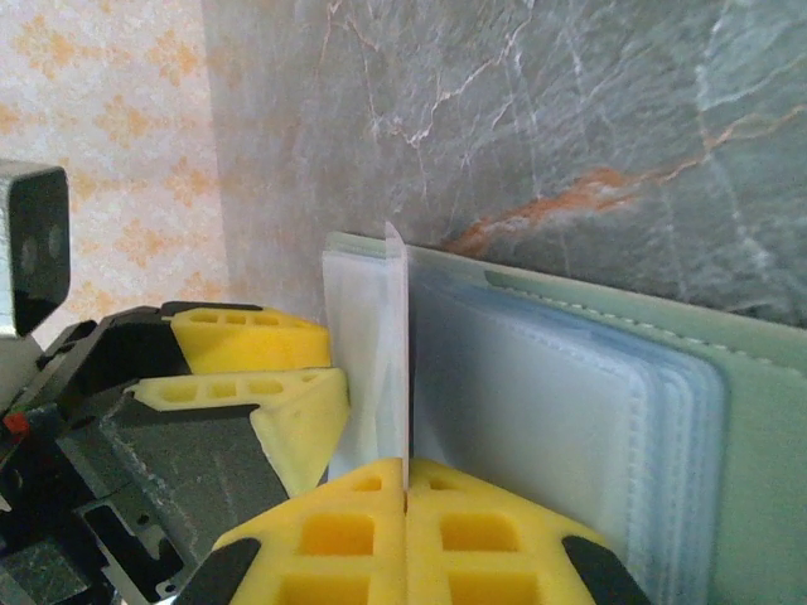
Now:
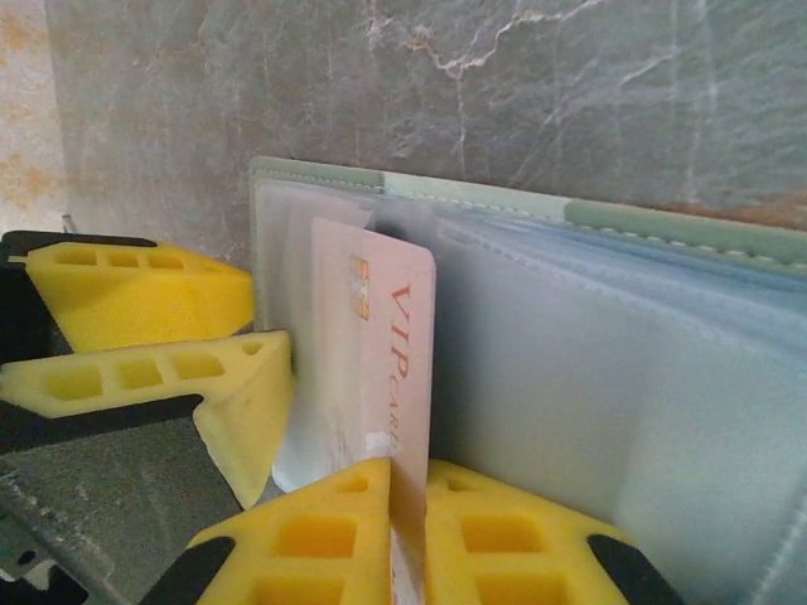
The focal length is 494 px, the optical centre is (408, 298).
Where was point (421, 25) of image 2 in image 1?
[396, 117]
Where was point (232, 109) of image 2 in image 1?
[312, 203]
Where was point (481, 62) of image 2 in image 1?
[426, 133]
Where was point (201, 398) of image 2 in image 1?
[258, 406]
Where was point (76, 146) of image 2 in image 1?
[233, 259]
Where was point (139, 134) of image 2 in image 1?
[265, 238]
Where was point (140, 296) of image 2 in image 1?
[244, 349]
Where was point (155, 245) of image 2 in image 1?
[261, 309]
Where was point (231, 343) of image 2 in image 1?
[293, 373]
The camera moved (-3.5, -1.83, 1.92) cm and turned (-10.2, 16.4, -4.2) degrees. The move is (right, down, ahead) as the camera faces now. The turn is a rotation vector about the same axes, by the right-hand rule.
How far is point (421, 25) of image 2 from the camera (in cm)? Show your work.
Match in image 1: (396, 117)
Lens distortion: small
With the camera's turn undone = (396, 117) rotated by (10.2, -16.4, 4.2) degrees = (260, -10)
Parallax in x = 260 - 421 = -161 px
Pixels from centre = 260 - 408 = -148 px
Depth = (focal length * move right - pixels from centre * move ahead) / parallax = (494 * (-3.5) - (-148) * 1.92) / (-161) = (-1729 - (-284.16)) / (-161) = -1444.84 / (-161) = 9.0 cm
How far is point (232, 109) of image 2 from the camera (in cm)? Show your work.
Match in image 1: (312, 203)
Lens distortion: small
With the camera's turn undone = (312, 203) rotated by (10.2, -16.4, 4.2) degrees = (153, 77)
Parallax in x = 153 - 232 = -79 px
Pixels from centre = 153 - 408 = -255 px
Depth = (focal length * move right - pixels from centre * move ahead) / parallax = (494 * (-3.5) - (-255) * 1.92) / (-79) = (-1729 - (-489.6)) / (-79) = -1239.4 / (-79) = 15.7 cm
